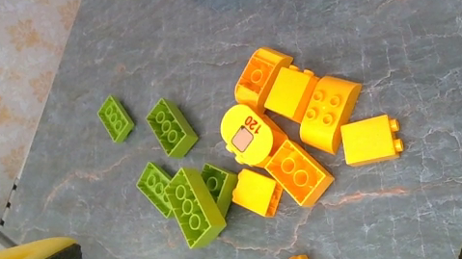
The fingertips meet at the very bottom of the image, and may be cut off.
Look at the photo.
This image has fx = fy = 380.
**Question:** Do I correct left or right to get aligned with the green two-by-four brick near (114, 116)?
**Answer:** left

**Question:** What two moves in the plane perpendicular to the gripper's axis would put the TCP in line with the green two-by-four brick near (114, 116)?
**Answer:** 19.4 cm left, then 14.0 cm down

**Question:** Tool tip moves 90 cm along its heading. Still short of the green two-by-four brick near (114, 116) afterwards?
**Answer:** nope

